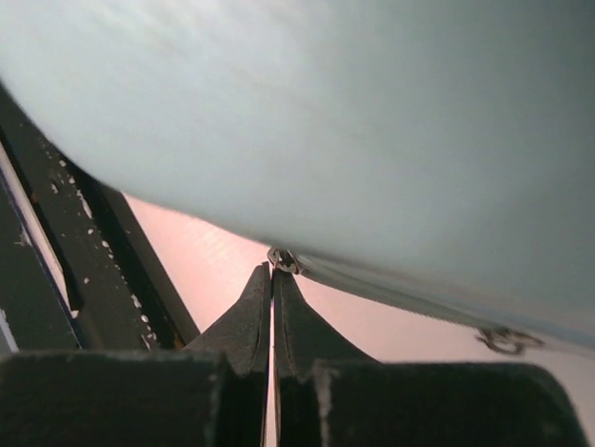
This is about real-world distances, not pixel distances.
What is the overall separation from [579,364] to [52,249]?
36.9 centimetres

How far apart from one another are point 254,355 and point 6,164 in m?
0.374

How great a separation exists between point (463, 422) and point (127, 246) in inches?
12.29

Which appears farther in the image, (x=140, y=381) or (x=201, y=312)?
(x=201, y=312)

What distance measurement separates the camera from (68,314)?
1.027 feet

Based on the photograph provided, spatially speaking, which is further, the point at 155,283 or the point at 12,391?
the point at 155,283

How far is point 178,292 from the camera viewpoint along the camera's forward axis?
0.966ft

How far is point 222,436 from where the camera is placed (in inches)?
1.40

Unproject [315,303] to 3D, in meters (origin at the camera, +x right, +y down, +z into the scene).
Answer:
(0.011, 0.052, 0.266)

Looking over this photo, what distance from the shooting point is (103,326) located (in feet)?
0.998

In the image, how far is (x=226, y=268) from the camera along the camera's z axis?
285 mm

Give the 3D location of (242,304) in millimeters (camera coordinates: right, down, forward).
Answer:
(-14, 20, 103)

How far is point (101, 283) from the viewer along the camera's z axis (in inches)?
12.15

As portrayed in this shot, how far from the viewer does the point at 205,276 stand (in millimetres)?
289

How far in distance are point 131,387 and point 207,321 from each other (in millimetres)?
267

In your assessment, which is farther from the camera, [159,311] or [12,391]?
[159,311]

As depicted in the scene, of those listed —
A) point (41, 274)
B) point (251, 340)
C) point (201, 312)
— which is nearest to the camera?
point (251, 340)

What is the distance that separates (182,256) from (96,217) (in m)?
0.083

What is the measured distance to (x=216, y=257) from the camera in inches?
11.33

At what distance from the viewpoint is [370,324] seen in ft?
0.840

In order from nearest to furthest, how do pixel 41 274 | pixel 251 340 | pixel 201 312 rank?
1. pixel 251 340
2. pixel 201 312
3. pixel 41 274

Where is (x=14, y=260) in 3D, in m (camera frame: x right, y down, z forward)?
(-0.237, 0.031, 0.329)
